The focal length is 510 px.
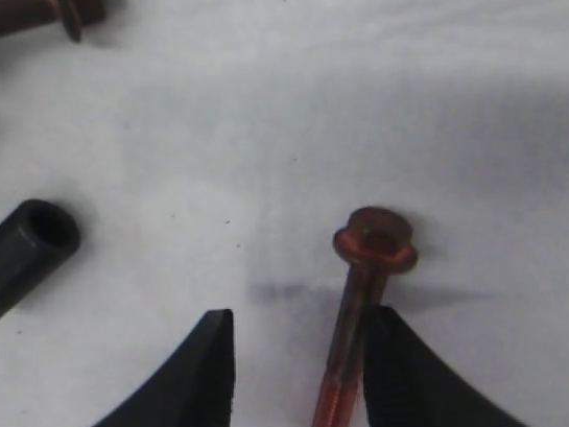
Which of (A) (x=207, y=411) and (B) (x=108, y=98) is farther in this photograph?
(B) (x=108, y=98)

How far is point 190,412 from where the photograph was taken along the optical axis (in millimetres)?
79

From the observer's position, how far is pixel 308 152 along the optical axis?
134 mm

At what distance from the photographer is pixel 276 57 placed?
12.6 centimetres

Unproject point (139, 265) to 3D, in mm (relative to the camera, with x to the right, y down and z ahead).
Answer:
(-42, 15, 149)

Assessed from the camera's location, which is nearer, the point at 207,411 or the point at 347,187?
the point at 207,411

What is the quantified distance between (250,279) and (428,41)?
8.0 centimetres

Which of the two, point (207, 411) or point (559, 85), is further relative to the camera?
point (559, 85)

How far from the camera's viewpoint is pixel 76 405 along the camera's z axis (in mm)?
168

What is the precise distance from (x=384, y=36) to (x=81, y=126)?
0.268ft

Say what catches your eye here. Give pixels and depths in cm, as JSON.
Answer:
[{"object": "bolt", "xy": [351, 334], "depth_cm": 13.6}]

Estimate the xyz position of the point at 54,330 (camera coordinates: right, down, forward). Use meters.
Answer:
(-0.069, 0.035, 0.159)

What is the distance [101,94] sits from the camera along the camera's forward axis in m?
0.133

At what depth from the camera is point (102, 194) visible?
0.143 meters

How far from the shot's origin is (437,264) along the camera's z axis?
0.465 ft

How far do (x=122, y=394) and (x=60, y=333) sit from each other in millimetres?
27

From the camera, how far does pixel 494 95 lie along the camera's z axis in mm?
125

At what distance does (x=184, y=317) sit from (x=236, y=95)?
0.222 feet
